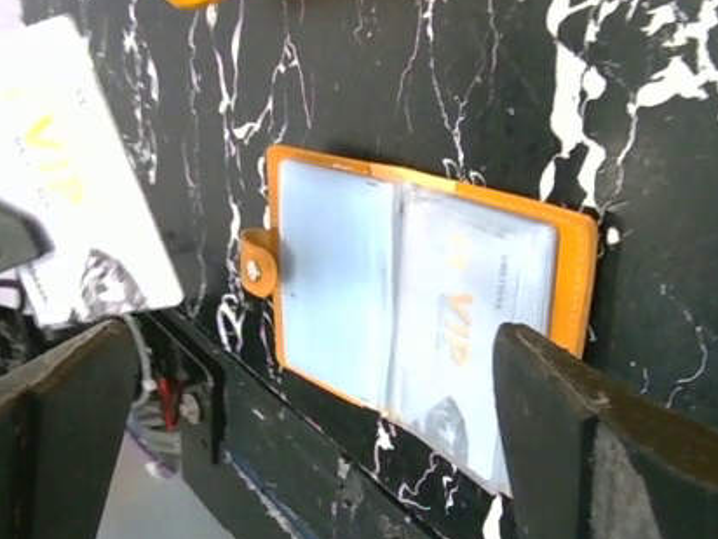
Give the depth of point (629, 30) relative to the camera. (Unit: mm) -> 199
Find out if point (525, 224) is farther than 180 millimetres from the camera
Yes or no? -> Yes.
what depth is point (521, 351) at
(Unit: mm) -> 126
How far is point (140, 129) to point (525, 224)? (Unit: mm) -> 316
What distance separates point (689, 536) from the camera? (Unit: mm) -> 69
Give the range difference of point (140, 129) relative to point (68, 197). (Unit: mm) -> 255
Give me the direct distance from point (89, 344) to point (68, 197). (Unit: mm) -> 102
